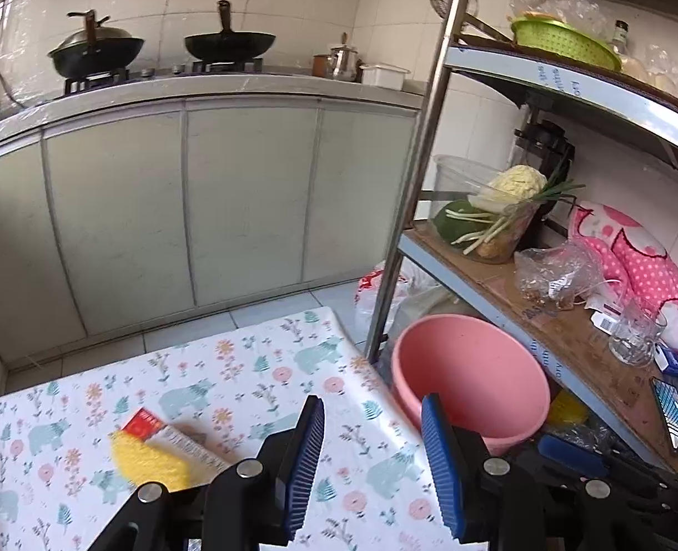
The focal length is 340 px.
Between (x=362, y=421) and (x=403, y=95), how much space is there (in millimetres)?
1051

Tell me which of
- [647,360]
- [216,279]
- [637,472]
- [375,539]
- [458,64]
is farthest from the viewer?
[216,279]

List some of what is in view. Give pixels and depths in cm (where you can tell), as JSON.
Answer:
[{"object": "red-and-yellow snack packet", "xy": [166, 447]}, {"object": "metal shelf rack", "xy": [571, 324], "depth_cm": 46.8}, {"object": "floral tablecloth", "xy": [266, 379], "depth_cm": 37.0}, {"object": "pink bucket", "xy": [469, 371], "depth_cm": 52.5}]

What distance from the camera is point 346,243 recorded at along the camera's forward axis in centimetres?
128.4

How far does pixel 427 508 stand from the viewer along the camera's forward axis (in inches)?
10.01

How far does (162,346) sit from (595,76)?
4.081 ft

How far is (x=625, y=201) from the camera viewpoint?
22.47 inches

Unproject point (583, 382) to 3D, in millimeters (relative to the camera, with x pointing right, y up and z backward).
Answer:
(348, -145, -381)

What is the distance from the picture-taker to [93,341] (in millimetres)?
908

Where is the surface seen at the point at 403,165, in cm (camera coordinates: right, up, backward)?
(23.0, 41.0, -120.7)

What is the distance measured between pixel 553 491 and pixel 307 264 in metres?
1.20

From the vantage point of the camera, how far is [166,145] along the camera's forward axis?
773 millimetres

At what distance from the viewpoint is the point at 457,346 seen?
513 millimetres

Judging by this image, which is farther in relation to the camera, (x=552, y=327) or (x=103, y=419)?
(x=552, y=327)

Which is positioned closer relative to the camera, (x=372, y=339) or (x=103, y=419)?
(x=103, y=419)

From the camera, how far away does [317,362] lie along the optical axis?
0.40 m

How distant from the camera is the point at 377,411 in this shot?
1.127 ft

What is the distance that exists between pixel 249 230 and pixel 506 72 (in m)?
0.84
